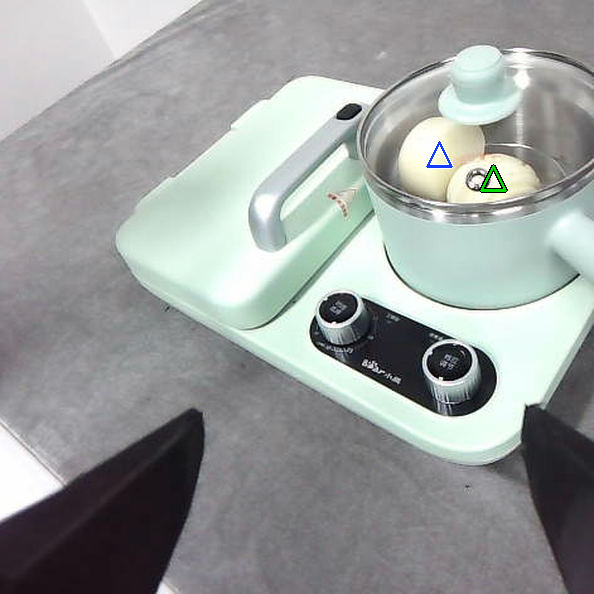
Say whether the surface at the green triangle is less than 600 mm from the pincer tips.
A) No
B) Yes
B)
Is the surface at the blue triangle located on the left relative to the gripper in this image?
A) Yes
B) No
B)
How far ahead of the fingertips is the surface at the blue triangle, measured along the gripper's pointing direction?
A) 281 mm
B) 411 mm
A)
